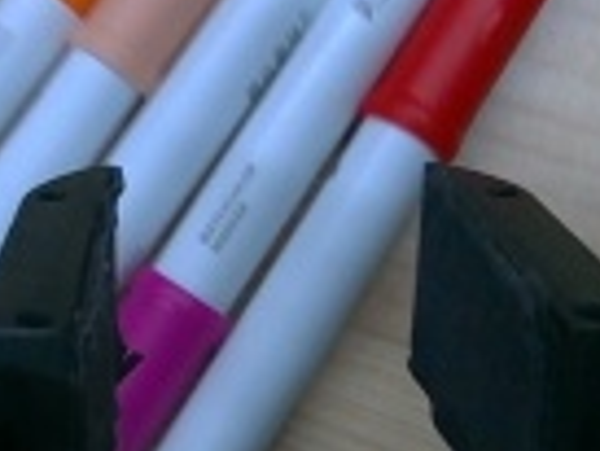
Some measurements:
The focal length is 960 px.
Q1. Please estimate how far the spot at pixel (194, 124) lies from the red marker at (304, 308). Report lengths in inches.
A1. approximately 1.4 inches

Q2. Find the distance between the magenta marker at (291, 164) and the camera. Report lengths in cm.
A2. approximately 15.6 centimeters

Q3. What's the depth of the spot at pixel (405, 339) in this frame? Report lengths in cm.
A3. approximately 16.7 centimeters

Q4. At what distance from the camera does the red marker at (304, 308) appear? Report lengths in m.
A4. approximately 0.155 meters

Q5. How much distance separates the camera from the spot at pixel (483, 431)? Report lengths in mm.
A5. approximately 88 millimeters

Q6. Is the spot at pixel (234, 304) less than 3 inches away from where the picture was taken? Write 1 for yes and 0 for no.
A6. 0

